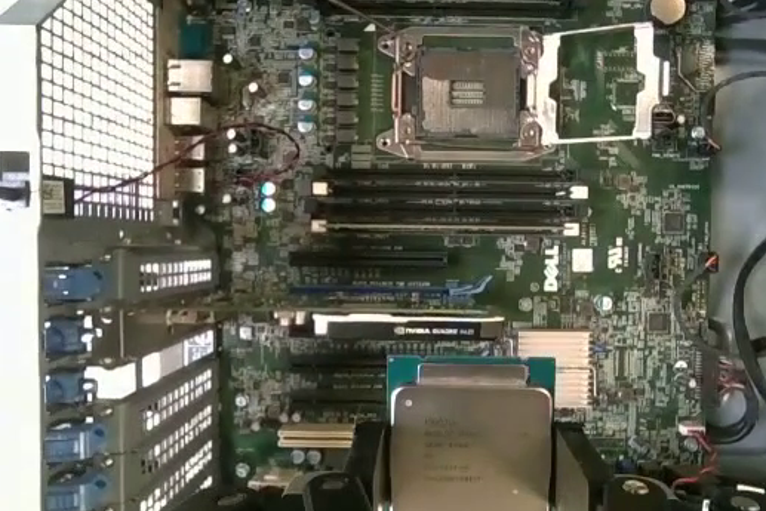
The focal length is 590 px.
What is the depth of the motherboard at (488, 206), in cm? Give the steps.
Real size: about 28.6 cm
Endpoints: (219, 211), (708, 203)
Size in the image = sqrt((708 - 219)^2 + (211 - 203)^2) = 489 px
Depth = focal length * real size / size in the image = 590 * 28.6 / 489 = 34.5 cm
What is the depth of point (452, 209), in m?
0.337
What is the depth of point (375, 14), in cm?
33.5
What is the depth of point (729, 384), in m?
0.341
